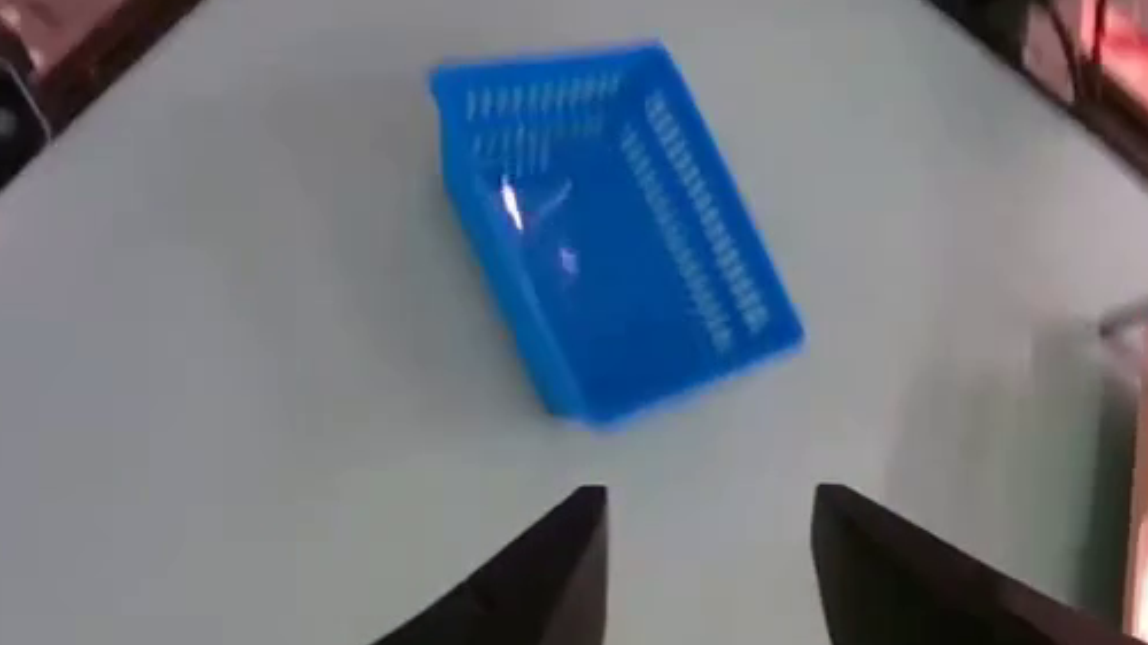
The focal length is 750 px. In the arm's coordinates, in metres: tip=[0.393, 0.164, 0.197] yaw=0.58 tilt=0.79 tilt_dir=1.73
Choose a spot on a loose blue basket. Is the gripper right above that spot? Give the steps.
Loose blue basket: pixel (614, 221)
Spot straight below the gripper: (488, 619)
Offset right in the picture ~ 0.044 m
Offset up in the picture ~ 0.180 m
Picture right, in the arm's axes = (cos(yaw), sin(yaw)) = (cos(0.58), sin(0.58)) = (0.836, 0.548)
Picture up, in the arm's axes = (-sin(yaw), cos(yaw)) = (-0.548, 0.836)
Move = offset right * picture right + offset up * picture up = 0.044 * (0.836, 0.548) + 0.180 * (-0.548, 0.836) = (-0.062, 0.175) m
Target = tip + move = (0.393, 0.164) + (-0.062, 0.175) = (0.331, 0.339) m
Length of the move = sqrt((-0.062)**2 + 0.175**2) = 0.186 m
Lined up (within 0.02 m)? 0.186 >= 0.02, so no
